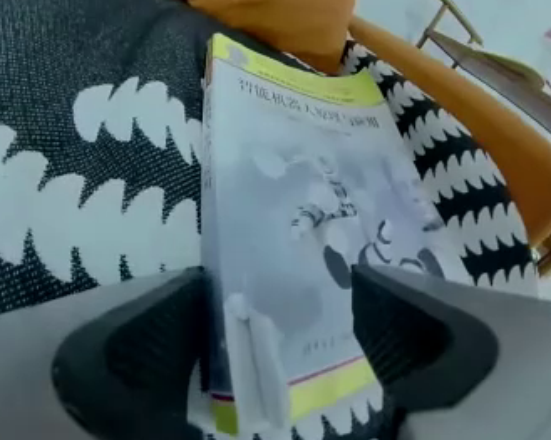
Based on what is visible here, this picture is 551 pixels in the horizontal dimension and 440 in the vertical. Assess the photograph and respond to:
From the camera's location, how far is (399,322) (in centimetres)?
7.5

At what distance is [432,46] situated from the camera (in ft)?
2.210

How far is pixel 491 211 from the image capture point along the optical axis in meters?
0.222

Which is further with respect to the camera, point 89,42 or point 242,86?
point 242,86

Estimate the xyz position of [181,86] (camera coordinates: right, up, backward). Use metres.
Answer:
(-0.064, 0.086, -0.145)

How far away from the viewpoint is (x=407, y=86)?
29.1 cm

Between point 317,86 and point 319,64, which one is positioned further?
point 319,64

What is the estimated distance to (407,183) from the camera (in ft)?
0.684

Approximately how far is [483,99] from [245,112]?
1.078ft

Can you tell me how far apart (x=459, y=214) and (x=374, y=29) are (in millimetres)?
431

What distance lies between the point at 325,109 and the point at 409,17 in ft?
2.547

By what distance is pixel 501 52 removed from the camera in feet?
2.661

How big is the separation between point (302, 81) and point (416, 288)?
8.19 inches

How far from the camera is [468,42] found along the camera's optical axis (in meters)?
0.635

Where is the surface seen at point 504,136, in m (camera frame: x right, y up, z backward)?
(0.281, 0.082, -0.232)

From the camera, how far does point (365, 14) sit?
0.558 m

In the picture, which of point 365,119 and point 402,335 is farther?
point 365,119

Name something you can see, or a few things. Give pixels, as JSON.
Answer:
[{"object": "book", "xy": [298, 213]}]
